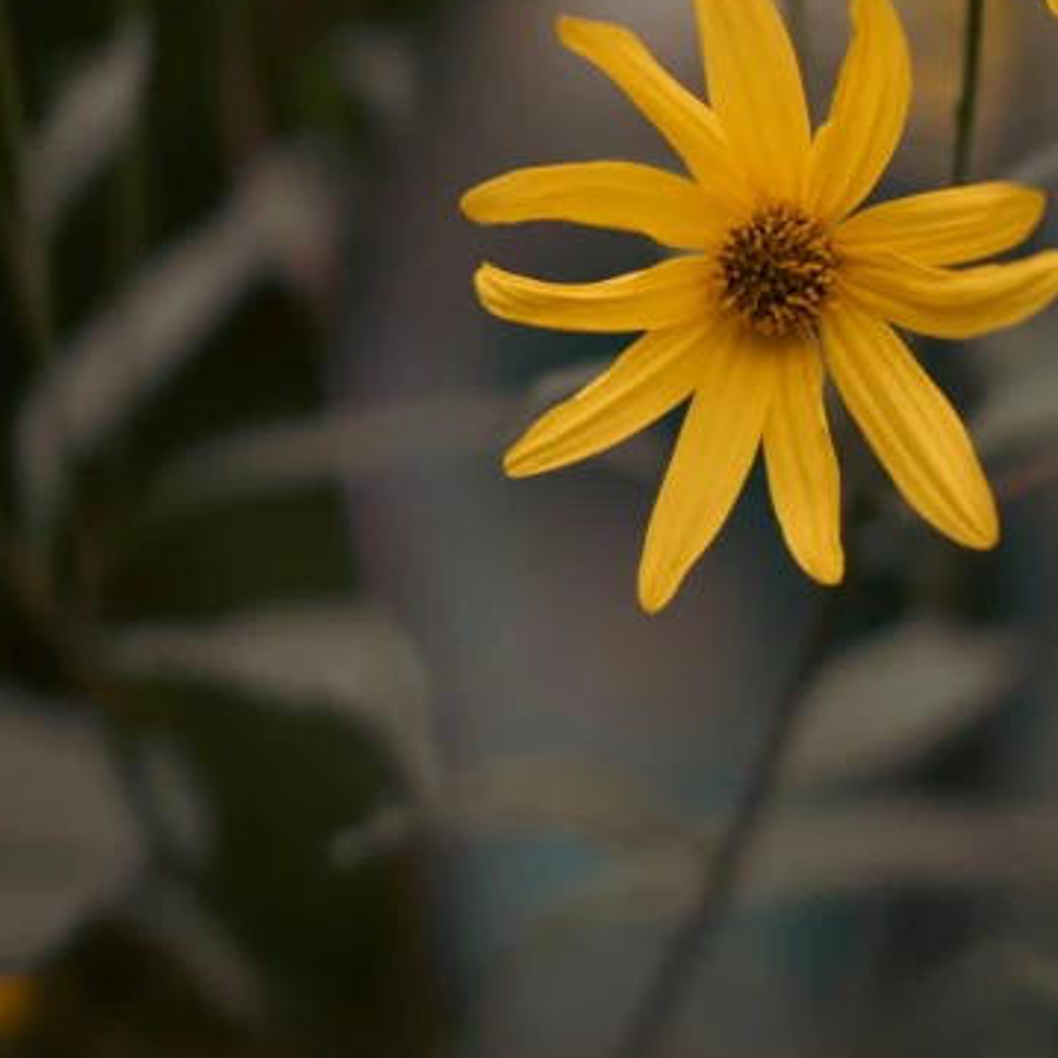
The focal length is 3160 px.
From the viewpoint of this photo, the yellow petal at (705, 464) is 13in away.
Taking depth into account, the spot at (956, 234) and the flower disc floret at (776, 269) are 1in apart.
Measured from the camera, the yellow flower at (770, 281) is 13in away.
